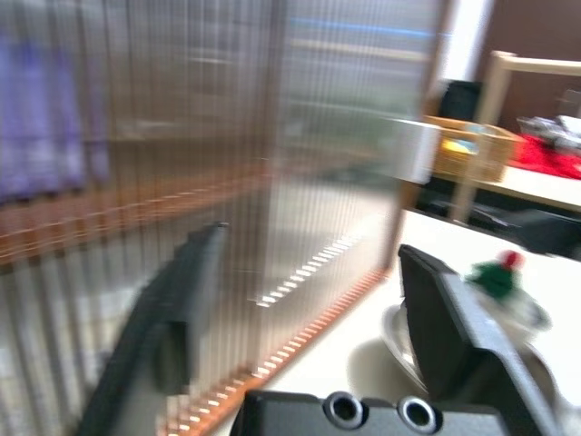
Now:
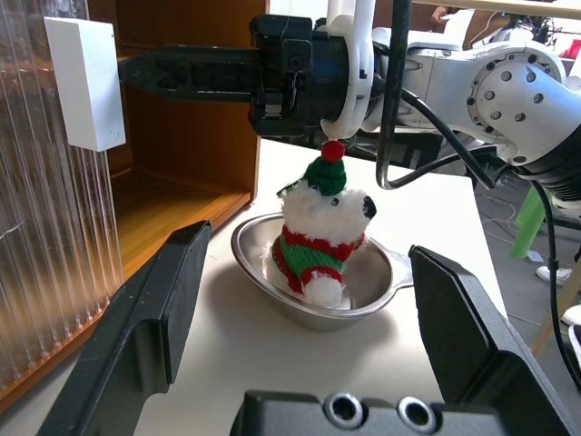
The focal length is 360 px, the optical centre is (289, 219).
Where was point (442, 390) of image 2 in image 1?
on the gripper
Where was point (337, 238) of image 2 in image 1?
hidden
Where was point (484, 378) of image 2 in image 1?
on the gripper
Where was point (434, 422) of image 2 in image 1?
on the gripper
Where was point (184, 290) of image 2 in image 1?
on the gripper
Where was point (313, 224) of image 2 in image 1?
hidden
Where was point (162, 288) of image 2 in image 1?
on the gripper
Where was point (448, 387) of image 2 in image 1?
on the gripper
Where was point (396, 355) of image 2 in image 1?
out of view
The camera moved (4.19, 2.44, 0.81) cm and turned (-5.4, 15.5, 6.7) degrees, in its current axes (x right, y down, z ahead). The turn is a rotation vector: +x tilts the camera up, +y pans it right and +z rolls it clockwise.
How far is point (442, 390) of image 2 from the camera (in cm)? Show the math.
Same point in image 1: it moves with the camera, so can't triangulate
Estimated depth ≈ 8.4 cm
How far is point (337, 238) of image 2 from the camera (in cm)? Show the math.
Same point in image 1: hidden, so can't triangulate
Estimated depth ≈ 25.5 cm
